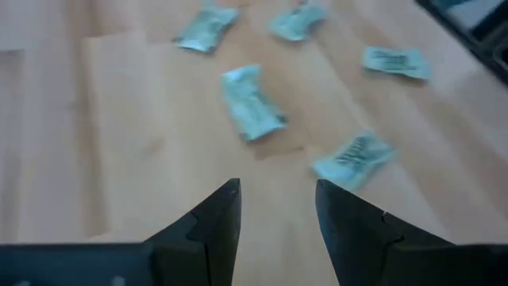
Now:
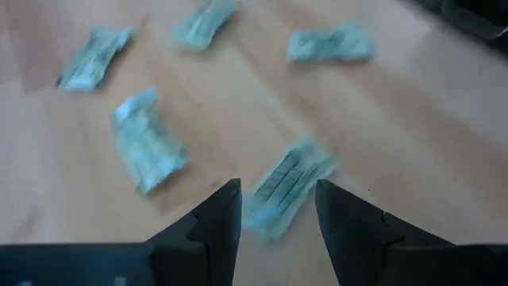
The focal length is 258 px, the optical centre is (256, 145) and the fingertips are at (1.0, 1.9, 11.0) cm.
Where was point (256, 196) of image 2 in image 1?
[333, 161]
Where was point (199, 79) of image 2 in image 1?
[289, 66]
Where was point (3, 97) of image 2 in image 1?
[131, 42]
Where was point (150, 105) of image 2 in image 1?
[255, 78]
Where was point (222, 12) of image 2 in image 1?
[312, 18]
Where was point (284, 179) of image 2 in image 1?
[355, 155]
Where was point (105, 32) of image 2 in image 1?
[214, 8]
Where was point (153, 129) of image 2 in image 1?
[258, 97]
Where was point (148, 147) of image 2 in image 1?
[252, 108]
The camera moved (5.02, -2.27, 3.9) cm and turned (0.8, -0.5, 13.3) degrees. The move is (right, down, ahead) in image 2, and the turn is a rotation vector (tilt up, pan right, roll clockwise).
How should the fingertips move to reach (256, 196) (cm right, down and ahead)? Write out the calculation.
In image 1: (333, 161)
Lens distortion: small
Corrected for the turn = (333, 161) rotated by (-0.8, 0.5, -13.3) degrees = (338, 146)
Disparity in x = 338 - 256 = 82 px
Pixels from centre = 338 - 256 = 82 px
Depth = (focal length · move right - pixels from centre · move ahead) / disparity = (258 · 5.02 - 82 · 3.9) / 82 = (1295.16 - 319.8) / 82 = 975.36 / 82 = 11.9 cm
Right of the camera = (x - centre x) · depth / focal length = (256 - 256) · 11.9 / 258 = 0.0 cm
Down from the camera = (y - centre y) · depth / focal length = (196 - 145) · 11.9 / 258 = 2.4 cm
From the fingertips = (right, down, depth) - fingertips = (0.0, 2.4, 11.9) - (1.0, 1.9, 11.0) = (-1.0, 0.5, 0.9) cm
Between the fingers? maybe
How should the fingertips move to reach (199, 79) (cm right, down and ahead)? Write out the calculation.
In image 1: (289, 66)
Lens distortion: small
Corrected for the turn = (289, 66) rotated by (-0.8, 0.5, -13.3) degrees = (273, 64)
Disparity in x = 273 - 199 = 74 px
Pixels from centre = 273 - 256 = 17 px
Depth = (focal length · move right - pixels from centre · move ahead) / disparity = (258 · 5.02 - 17 · 3.9) / 74 = (1295.16 - 66.3) / 74 = 1228.86 / 74 = 16.6 cm
Right of the camera = (x - centre x) · depth / focal length = (199 - 256) · 16.6 / 258 = -3.7 cm
Down from the camera = (y - centre y) · depth / focal length = (79 - 145) · 16.6 / 258 = -4.2 cm
From the fingertips = (right, down, depth) - fingertips = (-3.7, -4.2, 16.6) - (1.0, 1.9, 11.0) = (-4.7, -6.1, 5.6) cm
Between the fingers? no
